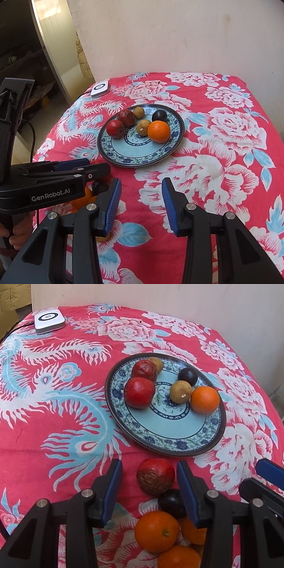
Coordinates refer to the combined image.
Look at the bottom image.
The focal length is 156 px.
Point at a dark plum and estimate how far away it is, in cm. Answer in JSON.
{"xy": [171, 500], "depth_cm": 10.9}
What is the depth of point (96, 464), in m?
0.127
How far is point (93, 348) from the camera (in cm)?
19.9
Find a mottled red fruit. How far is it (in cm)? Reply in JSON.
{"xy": [156, 475], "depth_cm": 11.0}
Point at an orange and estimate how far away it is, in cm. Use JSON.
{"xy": [205, 399], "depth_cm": 15.9}
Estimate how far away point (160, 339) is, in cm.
26.4
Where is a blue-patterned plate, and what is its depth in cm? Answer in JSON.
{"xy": [168, 427], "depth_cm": 16.2}
